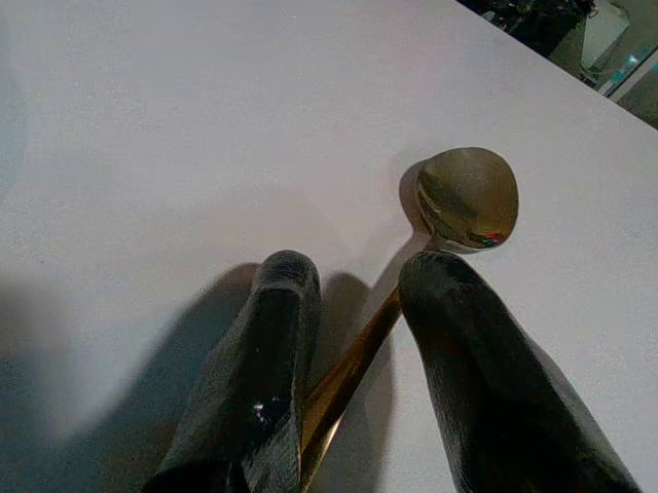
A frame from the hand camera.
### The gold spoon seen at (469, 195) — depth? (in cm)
15.3 cm.

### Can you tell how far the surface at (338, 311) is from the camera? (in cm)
10.9 cm.

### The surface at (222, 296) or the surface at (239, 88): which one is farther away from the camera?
The surface at (239, 88).

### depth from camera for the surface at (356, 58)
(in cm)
20.3 cm.

